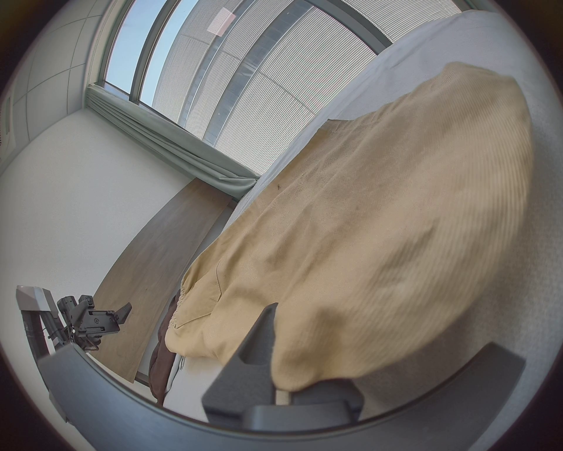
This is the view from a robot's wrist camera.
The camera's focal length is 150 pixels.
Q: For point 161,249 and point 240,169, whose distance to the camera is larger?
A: point 240,169
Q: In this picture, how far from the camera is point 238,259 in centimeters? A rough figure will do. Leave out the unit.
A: 17
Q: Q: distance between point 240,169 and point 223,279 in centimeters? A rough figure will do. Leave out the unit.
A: 114
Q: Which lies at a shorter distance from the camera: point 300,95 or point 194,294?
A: point 194,294
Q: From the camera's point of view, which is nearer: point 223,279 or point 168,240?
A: point 223,279
